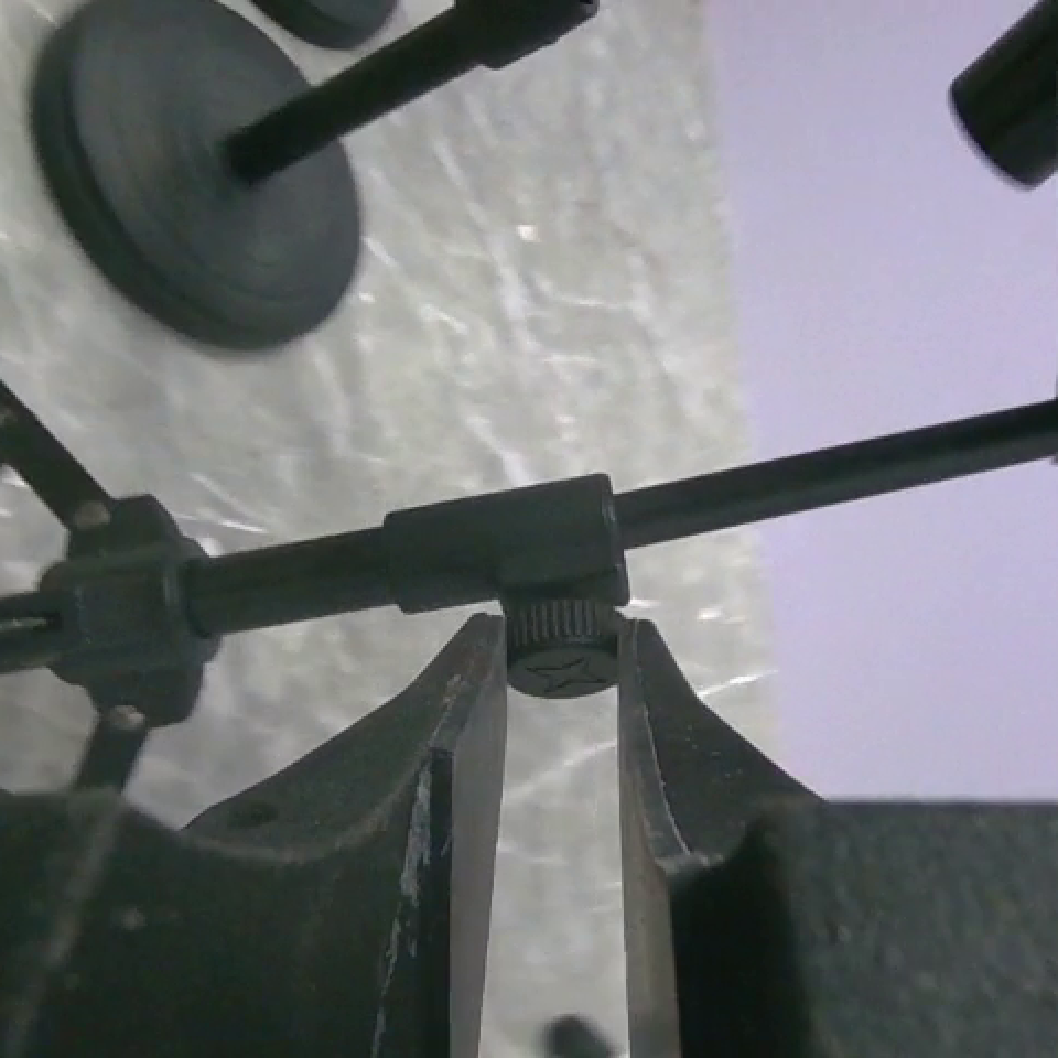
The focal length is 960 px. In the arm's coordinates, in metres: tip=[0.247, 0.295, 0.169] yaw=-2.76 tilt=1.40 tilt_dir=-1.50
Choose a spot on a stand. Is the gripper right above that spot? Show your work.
Stand: at (186, 131)
Where the gripper would land: (560, 644)
Offset right in the picture ≈ 0.013 m, ignoring height (the point only appears left of the landing spot because of the viewpoint)
Offset up in the picture ≈ 0.176 m
Picture right, in the arm's axes = (cos(yaw), sin(yaw)) = (cos(-2.76), sin(-2.76)) = (-0.928, -0.372)
Picture up, in the arm's axes = (-sin(yaw), cos(yaw)) = (0.372, -0.928)
Move = offset right × picture right + offset up × picture up = 0.013 × (-0.928, -0.372) + 0.176 × (0.372, -0.928) = (0.053, -0.168) m
Target = tip + move = (0.247, 0.295) + (0.053, -0.168) = (0.300, 0.127) m
Length of the move = √(0.053² + (-0.168)²) = 0.176 m
Lined up (within 0.02 m)? 0.176 ≥ 0.02, so no
